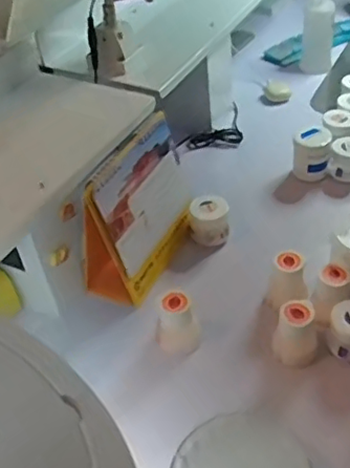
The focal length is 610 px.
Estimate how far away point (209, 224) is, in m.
0.78
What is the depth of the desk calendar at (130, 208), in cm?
72.8
